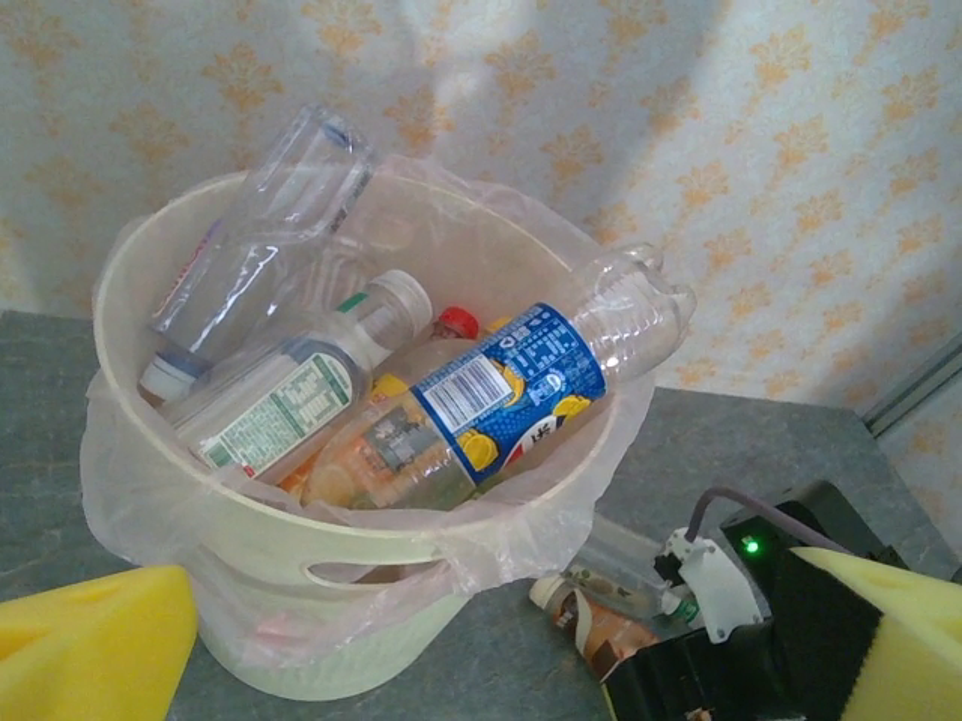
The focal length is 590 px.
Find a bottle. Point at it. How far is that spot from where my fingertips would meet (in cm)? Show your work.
Where the fingertips would meet: pixel (481, 580), depth ≈ 9.4 cm
Bottle: pixel (612, 319), depth ≈ 28.3 cm
Ahead = object depth − fingertip depth = 28.3 − 9.4 = 18.9 cm
Right of the fingertips ≈ 6.5 cm
Down from the fingertips ≈ -5.5 cm
Straight-line distance = √(ahead² + right² + down²) = √(18.9² + 6.5² + (-5.5)²) = 20.7 cm
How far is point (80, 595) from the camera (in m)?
0.081
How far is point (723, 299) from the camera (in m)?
0.695
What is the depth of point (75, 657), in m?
0.070
